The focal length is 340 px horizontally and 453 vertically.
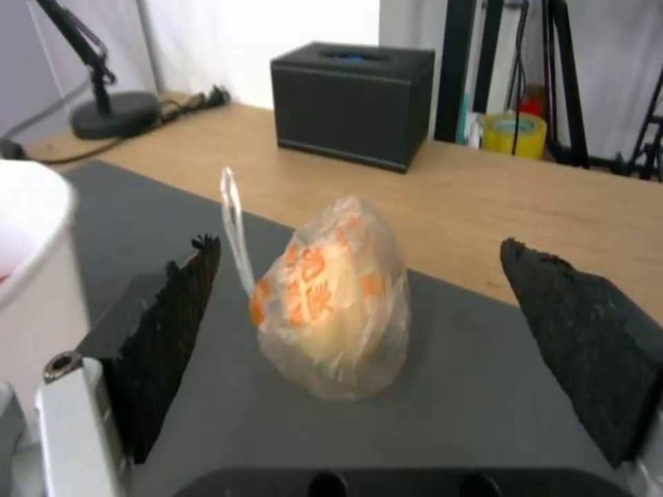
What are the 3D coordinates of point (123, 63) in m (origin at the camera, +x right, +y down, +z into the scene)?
(-0.470, -0.305, 0.742)

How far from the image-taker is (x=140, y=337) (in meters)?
0.08

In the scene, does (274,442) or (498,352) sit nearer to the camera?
(274,442)

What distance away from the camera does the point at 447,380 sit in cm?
21.4

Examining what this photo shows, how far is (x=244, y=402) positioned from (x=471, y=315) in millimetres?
168

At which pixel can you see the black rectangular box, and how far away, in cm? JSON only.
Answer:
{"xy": [353, 104], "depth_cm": 42.3}

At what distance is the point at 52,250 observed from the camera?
17.7cm

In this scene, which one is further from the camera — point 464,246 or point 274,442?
point 464,246

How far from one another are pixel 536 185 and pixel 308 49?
0.33 meters

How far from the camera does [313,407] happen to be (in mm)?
205

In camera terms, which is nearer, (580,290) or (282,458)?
(580,290)

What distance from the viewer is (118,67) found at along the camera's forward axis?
746 millimetres

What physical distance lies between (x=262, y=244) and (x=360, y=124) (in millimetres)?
188

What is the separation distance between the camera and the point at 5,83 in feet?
2.63

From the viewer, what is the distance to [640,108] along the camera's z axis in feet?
6.86

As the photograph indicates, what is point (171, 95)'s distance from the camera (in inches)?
28.30

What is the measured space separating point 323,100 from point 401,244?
204 millimetres

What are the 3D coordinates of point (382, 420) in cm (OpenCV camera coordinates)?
(2.9, 7.7, 19.9)
